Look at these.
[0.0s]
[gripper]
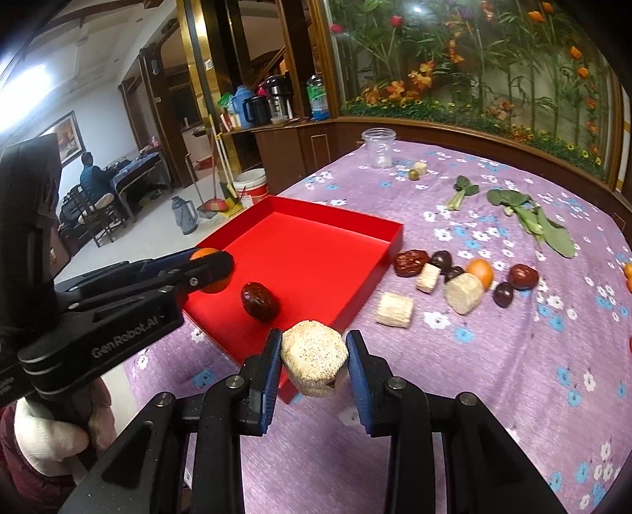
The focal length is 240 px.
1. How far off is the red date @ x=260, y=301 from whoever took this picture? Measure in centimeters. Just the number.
23.1
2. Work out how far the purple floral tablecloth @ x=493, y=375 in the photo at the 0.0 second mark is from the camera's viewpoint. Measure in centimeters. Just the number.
15.6
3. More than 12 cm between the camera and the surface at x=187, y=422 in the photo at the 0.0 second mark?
No
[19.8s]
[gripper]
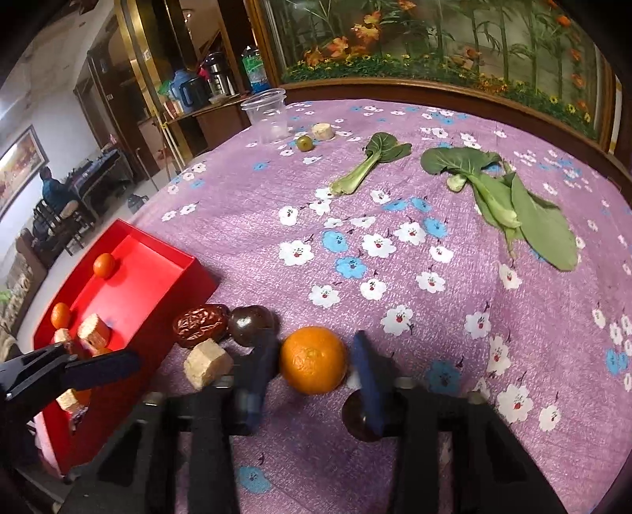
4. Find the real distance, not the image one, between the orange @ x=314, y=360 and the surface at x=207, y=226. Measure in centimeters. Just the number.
19.2
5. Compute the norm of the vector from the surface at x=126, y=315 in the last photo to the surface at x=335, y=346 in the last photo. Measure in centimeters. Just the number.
20.5
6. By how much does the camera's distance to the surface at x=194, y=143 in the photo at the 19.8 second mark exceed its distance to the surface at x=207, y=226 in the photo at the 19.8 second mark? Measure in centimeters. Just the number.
148.0
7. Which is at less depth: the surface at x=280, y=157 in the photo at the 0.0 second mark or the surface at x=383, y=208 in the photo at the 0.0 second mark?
surface at x=383, y=208 in the photo at the 0.0 second mark
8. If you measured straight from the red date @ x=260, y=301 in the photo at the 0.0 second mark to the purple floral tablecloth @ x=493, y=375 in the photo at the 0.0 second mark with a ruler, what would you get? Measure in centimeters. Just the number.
23.2
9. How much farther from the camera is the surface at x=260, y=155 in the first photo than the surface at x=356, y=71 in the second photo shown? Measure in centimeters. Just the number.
80.0
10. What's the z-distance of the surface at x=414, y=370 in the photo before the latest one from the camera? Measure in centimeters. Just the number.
18.1
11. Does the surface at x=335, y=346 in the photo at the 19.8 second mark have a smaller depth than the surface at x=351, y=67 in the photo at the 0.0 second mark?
Yes
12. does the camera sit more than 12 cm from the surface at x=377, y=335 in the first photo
Yes
